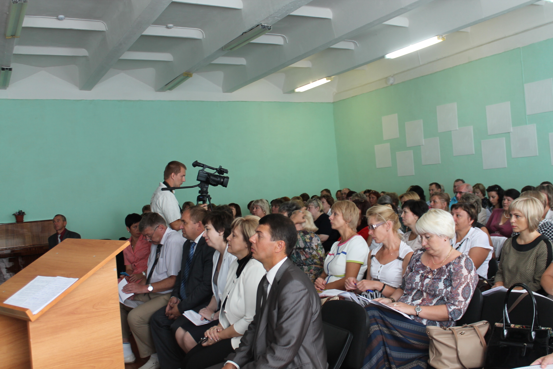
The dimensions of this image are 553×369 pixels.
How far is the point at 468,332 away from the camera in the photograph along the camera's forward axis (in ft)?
6.88

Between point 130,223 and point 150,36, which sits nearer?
point 130,223

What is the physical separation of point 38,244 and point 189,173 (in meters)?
2.88

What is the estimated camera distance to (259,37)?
655cm

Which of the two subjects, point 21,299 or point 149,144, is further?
point 149,144

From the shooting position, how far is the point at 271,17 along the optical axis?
4.81m

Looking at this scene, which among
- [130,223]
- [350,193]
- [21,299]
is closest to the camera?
[21,299]

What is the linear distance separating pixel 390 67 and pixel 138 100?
4.99m

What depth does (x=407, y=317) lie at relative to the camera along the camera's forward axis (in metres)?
2.38

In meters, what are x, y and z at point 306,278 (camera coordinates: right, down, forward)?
(0.14, 0.45, 2.02)

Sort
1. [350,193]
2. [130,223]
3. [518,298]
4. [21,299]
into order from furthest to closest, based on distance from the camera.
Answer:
1. [350,193]
2. [130,223]
3. [518,298]
4. [21,299]

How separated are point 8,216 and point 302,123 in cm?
599

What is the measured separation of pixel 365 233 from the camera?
4445mm

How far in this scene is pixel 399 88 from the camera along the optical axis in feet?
27.7

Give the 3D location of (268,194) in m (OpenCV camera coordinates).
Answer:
(-0.17, 0.22, 9.13)

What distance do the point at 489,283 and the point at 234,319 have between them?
1.96 meters

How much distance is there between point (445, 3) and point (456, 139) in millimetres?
2476

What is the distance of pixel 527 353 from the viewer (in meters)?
1.87

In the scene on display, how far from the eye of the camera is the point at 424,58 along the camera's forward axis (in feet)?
25.7

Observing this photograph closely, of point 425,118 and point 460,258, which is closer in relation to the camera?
point 460,258

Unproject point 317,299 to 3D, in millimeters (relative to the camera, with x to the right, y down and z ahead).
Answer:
(193, 542, 1992)

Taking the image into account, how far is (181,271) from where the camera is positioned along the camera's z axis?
135 inches

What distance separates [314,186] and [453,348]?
7672mm
